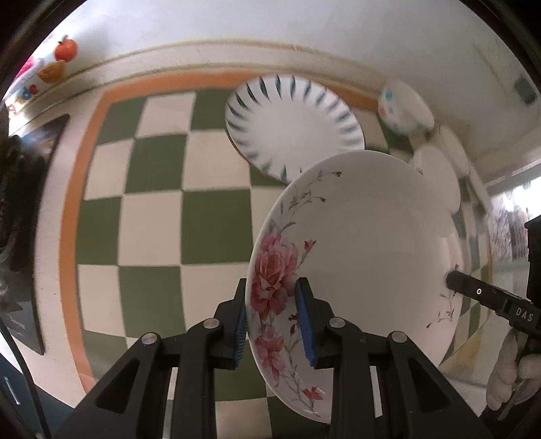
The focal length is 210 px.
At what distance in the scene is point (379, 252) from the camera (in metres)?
0.14

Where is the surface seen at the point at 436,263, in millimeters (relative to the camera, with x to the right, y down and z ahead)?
(149, 31, 146)

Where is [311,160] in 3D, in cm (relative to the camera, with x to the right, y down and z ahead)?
(4.8, -8.6, 24.6)

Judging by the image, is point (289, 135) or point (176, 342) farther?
point (289, 135)

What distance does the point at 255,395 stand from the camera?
6.91 inches

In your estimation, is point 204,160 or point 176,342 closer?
point 176,342

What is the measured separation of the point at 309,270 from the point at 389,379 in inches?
3.33

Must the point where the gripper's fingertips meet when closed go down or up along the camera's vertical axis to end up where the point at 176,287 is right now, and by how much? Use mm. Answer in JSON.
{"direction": "down", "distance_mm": 23}

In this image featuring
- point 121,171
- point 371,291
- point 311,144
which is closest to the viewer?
point 371,291

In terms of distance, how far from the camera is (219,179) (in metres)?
0.22

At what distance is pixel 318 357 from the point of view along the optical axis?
0.06m

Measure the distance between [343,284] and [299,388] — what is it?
77mm

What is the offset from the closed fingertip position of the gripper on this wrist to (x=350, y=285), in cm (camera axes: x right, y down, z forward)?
(5.6, 0.5, 0.8)

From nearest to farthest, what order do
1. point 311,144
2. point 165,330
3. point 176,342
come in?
point 176,342 → point 165,330 → point 311,144

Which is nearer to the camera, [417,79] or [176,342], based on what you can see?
[176,342]

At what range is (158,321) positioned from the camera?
0.572ft

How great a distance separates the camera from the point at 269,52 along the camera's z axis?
0.24 metres

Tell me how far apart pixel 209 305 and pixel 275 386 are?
0.401 feet

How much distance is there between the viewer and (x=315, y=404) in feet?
0.30

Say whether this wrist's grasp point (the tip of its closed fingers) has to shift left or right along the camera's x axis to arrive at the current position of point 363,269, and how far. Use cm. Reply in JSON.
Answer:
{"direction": "right", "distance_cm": 6.6}

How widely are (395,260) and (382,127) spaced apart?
27.0 centimetres

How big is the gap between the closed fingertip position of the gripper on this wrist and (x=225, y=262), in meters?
0.09

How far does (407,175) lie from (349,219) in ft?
0.21

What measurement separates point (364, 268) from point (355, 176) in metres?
0.07

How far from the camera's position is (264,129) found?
24.2 centimetres

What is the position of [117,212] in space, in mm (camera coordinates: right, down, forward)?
(-176, -19, 186)

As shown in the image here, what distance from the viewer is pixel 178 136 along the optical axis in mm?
218
